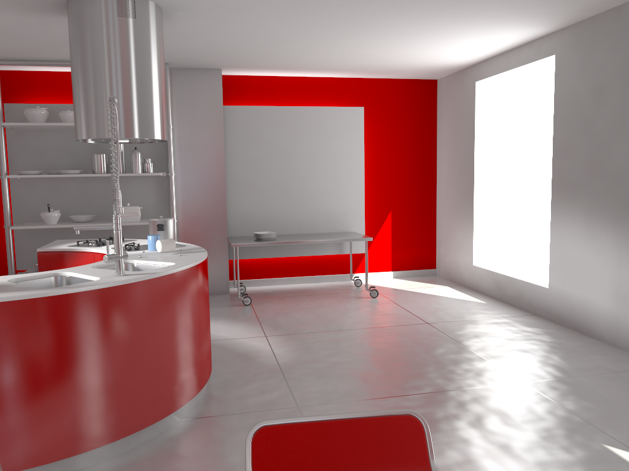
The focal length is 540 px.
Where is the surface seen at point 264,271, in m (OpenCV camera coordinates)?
(-0.63, 0.46, 6.88)

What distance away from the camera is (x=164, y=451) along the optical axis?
2.75m

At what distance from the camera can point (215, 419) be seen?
310cm

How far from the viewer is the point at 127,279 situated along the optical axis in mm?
2671

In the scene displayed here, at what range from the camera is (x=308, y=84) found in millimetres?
6759

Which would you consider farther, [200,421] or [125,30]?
[125,30]

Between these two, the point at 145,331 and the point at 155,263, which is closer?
the point at 145,331

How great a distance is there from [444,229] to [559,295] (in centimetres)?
236

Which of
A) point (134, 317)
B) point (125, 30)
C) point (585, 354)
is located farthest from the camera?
point (585, 354)

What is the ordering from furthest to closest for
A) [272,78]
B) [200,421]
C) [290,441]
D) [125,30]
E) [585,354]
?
[272,78] > [585,354] > [125,30] > [200,421] > [290,441]

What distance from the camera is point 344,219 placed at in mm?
6729

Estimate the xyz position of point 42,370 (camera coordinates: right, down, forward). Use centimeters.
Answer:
(-121, 60, 242)

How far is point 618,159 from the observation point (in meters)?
4.14

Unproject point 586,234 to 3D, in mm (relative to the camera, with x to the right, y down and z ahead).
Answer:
(2253, -8, 4516)

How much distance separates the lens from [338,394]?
3430 mm

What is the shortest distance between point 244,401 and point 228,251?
10.5 feet

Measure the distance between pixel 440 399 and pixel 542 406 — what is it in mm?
578

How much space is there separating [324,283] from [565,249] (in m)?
3.09

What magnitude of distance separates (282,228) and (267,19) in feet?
9.22

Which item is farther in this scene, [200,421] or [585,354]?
[585,354]

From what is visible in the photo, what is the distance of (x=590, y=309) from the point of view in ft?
14.8

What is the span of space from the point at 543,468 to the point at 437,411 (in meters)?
0.72

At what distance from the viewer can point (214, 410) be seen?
3220 millimetres
